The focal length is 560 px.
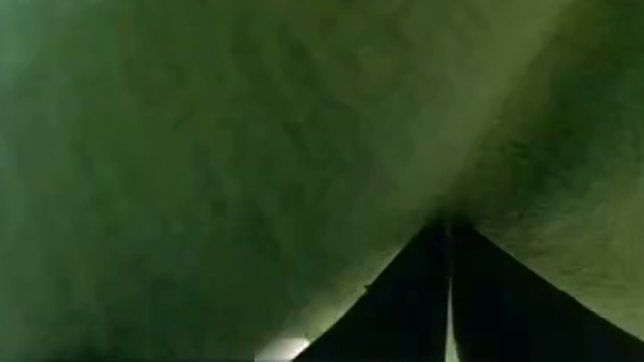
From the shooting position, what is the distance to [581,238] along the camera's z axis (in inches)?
3.99

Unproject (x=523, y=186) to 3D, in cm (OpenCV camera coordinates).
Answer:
(3.9, 0.1, 10.3)

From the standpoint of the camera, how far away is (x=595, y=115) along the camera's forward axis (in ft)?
0.32

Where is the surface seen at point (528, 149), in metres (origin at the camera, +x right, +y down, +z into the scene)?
(0.040, -0.006, 0.102)

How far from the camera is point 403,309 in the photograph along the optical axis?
0.07 metres

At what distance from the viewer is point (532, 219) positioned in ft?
0.34

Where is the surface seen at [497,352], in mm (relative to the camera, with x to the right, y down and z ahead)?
(23, 22, 69)

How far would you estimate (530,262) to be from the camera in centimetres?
10.3

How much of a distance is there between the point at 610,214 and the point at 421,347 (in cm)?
5.9

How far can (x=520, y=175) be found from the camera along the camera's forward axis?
103 mm

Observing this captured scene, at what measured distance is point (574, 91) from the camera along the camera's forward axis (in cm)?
9.6

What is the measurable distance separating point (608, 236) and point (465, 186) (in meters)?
0.03

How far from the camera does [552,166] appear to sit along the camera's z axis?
0.333ft

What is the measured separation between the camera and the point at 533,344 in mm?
61
